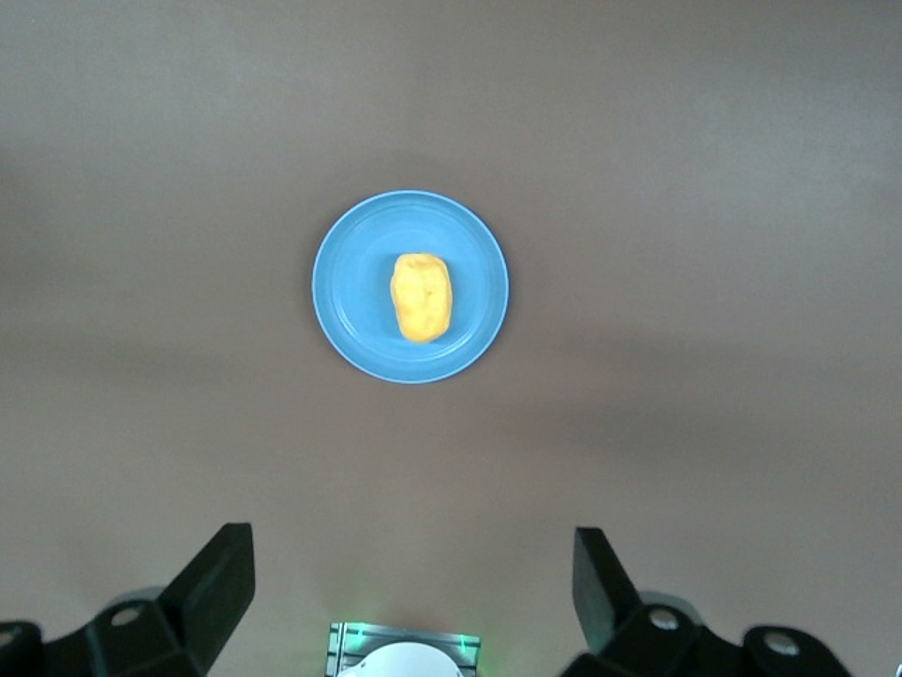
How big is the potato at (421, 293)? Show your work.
Real size: about 9.0 cm
Edges: (421, 253), (421, 343)
Size in pixels = 343 - 253 = 90 px
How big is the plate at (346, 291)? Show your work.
Real size: about 20.2 cm
Edges: (312, 287), (509, 287)
Size in pixels = 509 - 312 = 197 px
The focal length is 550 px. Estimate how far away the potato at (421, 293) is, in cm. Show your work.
Distance from the camera = focal length * real size / size in pixels = 550 * 9.0 / 90 = 55.0 cm
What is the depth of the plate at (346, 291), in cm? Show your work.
Distance from the camera = focal length * real size / size in pixels = 550 * 20.2 / 197 = 56.4 cm
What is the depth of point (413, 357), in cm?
58.8
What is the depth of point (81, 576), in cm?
66.6
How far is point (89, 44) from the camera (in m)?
0.508
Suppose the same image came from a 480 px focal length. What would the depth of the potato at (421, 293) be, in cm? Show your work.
Distance from the camera = focal length * real size / size in pixels = 480 * 9.0 / 90 = 48.0 cm
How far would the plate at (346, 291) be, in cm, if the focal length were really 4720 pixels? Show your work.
Distance from the camera = focal length * real size / size in pixels = 4720 * 20.2 / 197 = 484.0 cm
